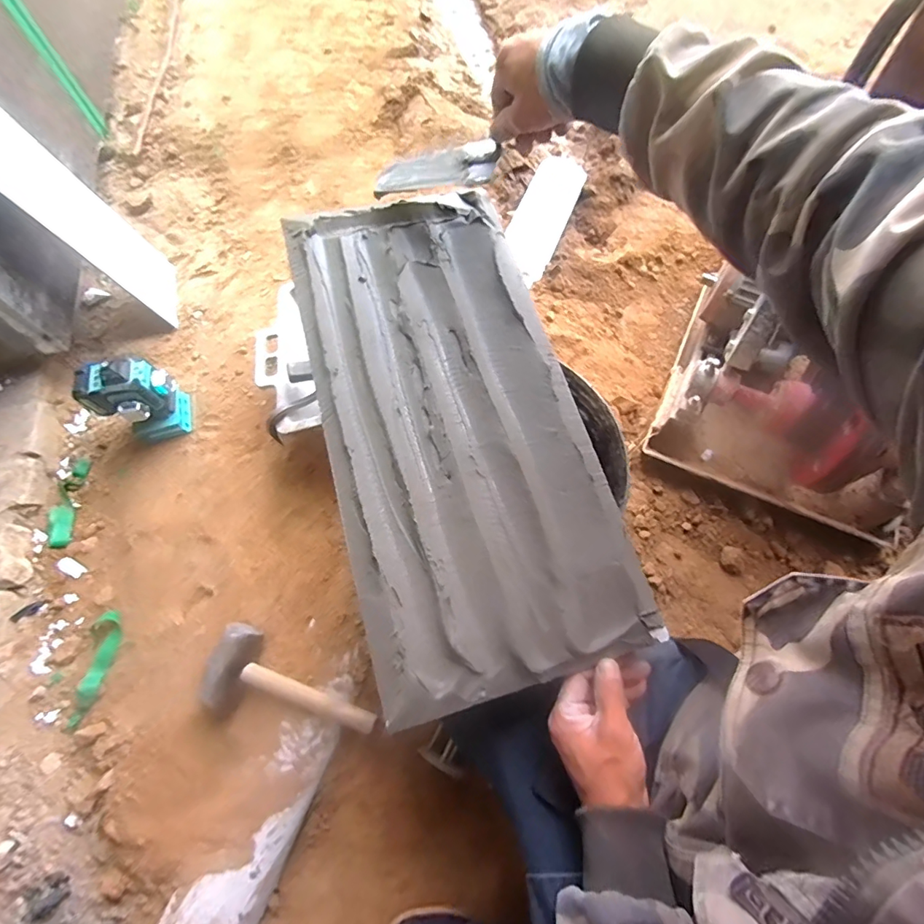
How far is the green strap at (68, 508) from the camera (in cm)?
88.5
